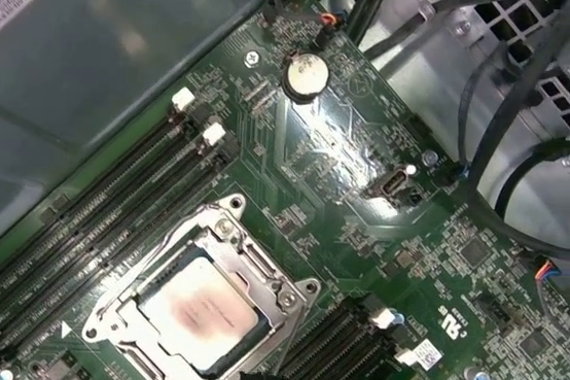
Locate a socket with one point. Don't guess: give "absent" if it isn't shown.

(266, 261)

Does this frame include the green motherboard?

Yes.

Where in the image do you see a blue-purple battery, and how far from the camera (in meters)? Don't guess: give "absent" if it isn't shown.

absent

Locate the cpu with one point. Don't guess: give "absent" if it isn't shown.

(198, 314)

